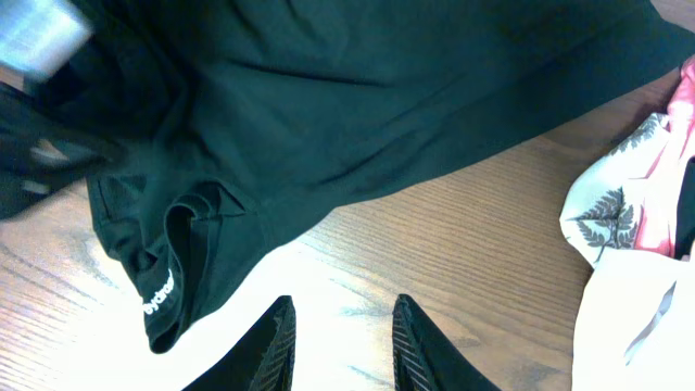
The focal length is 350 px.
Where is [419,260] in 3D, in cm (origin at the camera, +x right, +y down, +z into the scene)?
(6.8, 5.9, 31.7)

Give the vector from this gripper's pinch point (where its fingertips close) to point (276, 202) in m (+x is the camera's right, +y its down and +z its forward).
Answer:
(-0.059, -0.027, 0.216)

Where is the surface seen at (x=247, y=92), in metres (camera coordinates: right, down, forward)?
(-0.085, -0.089, 0.309)

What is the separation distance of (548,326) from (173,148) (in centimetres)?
36.7

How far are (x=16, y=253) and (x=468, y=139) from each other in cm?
41.9

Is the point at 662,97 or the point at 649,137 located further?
the point at 662,97

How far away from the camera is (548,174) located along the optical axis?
31.6 centimetres

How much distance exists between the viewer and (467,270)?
0.317 metres

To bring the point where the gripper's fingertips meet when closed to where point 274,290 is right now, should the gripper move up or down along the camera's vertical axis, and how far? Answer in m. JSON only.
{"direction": "down", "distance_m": 0.052}

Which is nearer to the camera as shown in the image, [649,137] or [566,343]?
[649,137]

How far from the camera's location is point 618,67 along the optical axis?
0.310 metres

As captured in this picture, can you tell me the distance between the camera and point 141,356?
1.041 feet

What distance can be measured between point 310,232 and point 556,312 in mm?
235

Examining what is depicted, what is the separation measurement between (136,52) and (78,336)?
0.257 metres

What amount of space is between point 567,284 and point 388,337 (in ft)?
0.557

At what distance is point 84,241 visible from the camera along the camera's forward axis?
1.035 ft

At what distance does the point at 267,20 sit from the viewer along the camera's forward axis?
12.14 inches

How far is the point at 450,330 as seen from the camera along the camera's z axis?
1.043 feet

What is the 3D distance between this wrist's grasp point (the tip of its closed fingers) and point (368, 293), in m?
0.230

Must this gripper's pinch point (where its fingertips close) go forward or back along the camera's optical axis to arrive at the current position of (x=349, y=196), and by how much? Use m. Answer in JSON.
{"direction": "forward", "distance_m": 0.220}

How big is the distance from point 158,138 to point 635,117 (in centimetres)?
41.8

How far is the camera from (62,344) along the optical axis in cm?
31.7

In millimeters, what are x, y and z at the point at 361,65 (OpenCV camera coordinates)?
(15, -113, 311)

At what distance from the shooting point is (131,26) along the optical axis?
0.299 meters
